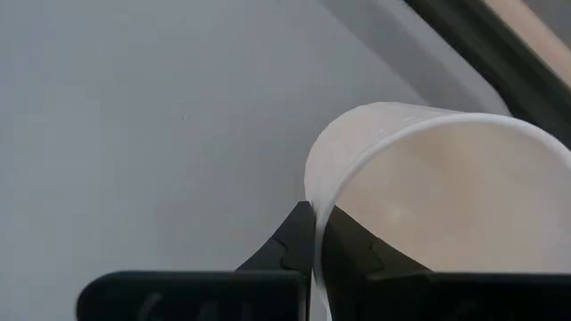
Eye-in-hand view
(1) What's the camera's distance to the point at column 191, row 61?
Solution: 16.7 cm
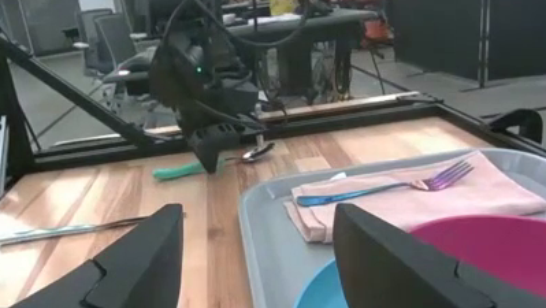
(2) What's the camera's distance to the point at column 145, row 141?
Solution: 76.6 cm
